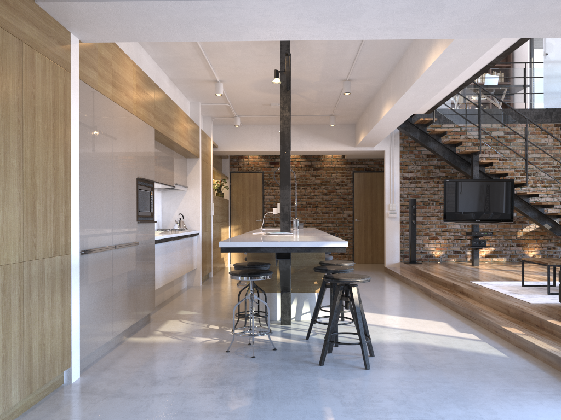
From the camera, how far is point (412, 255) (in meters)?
8.98

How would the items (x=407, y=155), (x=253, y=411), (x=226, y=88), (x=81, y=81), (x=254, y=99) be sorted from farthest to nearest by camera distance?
(x=407, y=155) > (x=254, y=99) > (x=226, y=88) > (x=81, y=81) > (x=253, y=411)

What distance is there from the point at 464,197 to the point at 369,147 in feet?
6.66

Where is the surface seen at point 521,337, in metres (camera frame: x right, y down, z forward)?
(1.92, 0.96, 3.87)

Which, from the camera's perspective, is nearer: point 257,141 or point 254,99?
point 254,99

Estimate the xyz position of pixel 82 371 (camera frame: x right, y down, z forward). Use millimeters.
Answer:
(-1368, 1066, 3364)

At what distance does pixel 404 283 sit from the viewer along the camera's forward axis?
7775 mm

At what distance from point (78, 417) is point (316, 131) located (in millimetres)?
7580

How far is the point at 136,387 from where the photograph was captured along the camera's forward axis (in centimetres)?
303

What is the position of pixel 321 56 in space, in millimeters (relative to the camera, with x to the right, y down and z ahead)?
(463, -1805, 5440)

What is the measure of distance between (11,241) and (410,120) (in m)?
7.64

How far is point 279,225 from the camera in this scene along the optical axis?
36.7ft

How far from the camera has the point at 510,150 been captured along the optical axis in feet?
27.5

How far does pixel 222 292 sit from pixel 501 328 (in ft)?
12.5

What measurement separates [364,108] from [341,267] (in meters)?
4.52

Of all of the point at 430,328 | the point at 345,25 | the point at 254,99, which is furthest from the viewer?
the point at 254,99

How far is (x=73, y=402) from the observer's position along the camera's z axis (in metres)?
2.79

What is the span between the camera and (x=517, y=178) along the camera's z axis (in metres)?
9.34

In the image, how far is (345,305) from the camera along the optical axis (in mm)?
3580

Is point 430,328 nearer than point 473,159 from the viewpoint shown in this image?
Yes

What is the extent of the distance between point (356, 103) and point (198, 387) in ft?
18.7

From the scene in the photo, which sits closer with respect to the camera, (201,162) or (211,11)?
(211,11)

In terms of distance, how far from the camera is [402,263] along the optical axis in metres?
9.18
